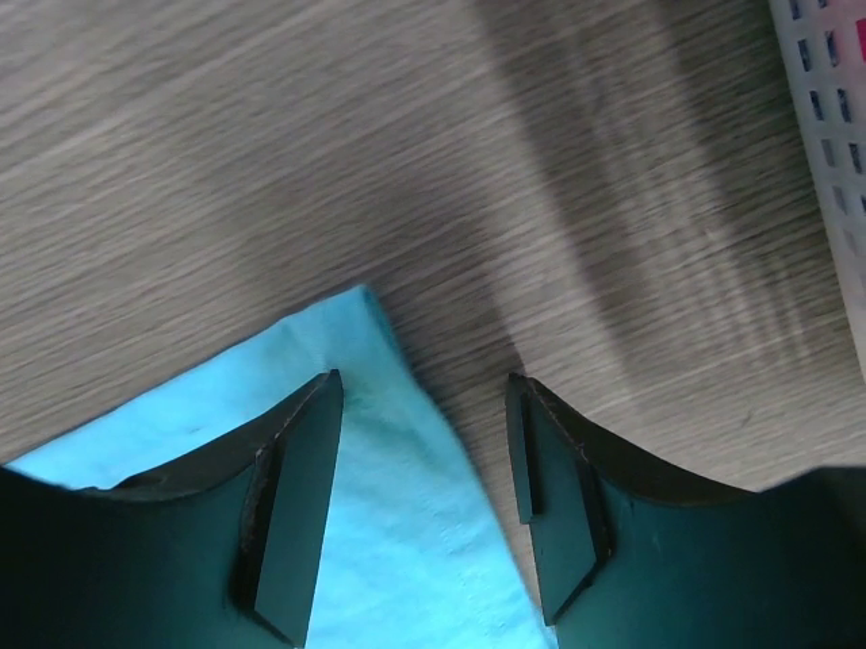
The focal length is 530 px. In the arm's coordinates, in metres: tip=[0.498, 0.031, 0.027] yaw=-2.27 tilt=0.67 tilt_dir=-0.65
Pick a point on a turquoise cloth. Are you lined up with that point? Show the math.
Turquoise cloth: pixel (416, 573)
Spot straight below the gripper: (425, 384)
Offset right in the picture ≈ -0.004 m
Offset up in the picture ≈ -0.066 m
Picture right, in the arm's axes = (cos(yaw), sin(yaw)) = (cos(-2.27), sin(-2.27)) = (-0.644, -0.765)
Picture up, in the arm's axes = (-sin(yaw), cos(yaw)) = (0.765, -0.644)
Move = offset right · picture right + offset up · picture up = -0.004 · (-0.644, -0.765) + (-0.066) · (0.765, -0.644) = (-0.048, 0.046) m
Goal = tip + move = (0.498, 0.031) + (-0.048, 0.046) = (0.450, 0.077) m
Length of the move = √((-0.048)² + 0.046²) = 0.066 m
Lined up (within 0.02 m)? 0.066 ≥ 0.02, so no
